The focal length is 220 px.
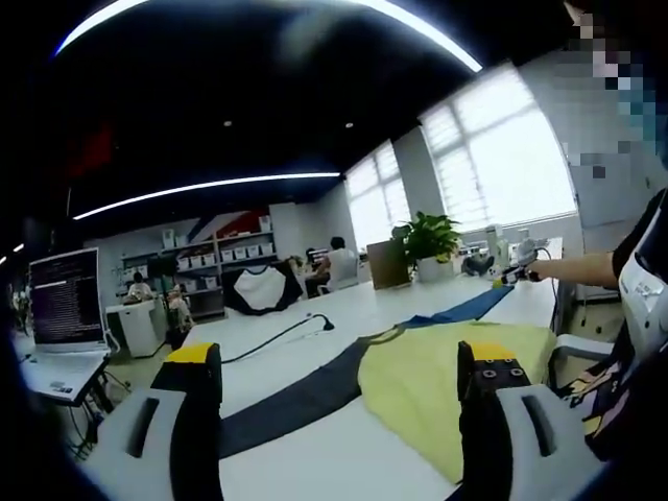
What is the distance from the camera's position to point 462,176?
234.4 cm

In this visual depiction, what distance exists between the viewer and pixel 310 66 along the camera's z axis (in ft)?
5.323

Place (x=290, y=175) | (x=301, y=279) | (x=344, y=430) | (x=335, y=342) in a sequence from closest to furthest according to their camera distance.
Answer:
(x=344, y=430) → (x=335, y=342) → (x=301, y=279) → (x=290, y=175)

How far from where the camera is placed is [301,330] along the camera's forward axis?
28.50 inches

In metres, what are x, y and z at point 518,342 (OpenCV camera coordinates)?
(0.346, 0.186, 0.295)

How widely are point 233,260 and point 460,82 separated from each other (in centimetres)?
539.2

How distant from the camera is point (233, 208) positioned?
5010 mm

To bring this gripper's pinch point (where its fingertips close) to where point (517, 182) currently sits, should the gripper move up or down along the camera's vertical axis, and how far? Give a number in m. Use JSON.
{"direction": "up", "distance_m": 0.760}

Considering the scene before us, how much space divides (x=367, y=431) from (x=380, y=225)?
12.723 feet

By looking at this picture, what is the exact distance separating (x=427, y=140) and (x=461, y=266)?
7.718 feet

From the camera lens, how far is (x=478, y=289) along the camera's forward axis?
2.335 ft

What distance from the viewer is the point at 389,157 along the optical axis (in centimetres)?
342.3

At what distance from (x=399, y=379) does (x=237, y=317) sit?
98.3 centimetres

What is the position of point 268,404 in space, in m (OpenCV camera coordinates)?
(-0.130, 0.279, 0.303)

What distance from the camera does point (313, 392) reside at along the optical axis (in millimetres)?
334

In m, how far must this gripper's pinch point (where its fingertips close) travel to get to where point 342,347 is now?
0.452

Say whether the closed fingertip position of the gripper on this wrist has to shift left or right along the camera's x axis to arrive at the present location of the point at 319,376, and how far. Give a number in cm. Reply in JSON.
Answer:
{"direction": "left", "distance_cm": 4.3}

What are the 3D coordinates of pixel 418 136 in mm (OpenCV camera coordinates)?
(1101, -1614, 2748)

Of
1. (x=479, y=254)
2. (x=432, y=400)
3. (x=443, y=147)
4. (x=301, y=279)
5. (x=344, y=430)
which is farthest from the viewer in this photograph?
(x=301, y=279)

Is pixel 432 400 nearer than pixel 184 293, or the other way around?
pixel 432 400

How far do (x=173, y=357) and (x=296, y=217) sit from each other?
225.53 inches

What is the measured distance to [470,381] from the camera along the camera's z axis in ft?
0.229

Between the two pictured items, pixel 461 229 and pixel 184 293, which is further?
pixel 184 293

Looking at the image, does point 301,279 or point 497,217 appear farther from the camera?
point 301,279

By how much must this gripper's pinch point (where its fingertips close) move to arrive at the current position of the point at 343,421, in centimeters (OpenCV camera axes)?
(0.6, 20.3, 12.4)

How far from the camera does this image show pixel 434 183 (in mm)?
2702

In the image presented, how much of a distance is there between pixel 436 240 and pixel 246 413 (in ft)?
3.443
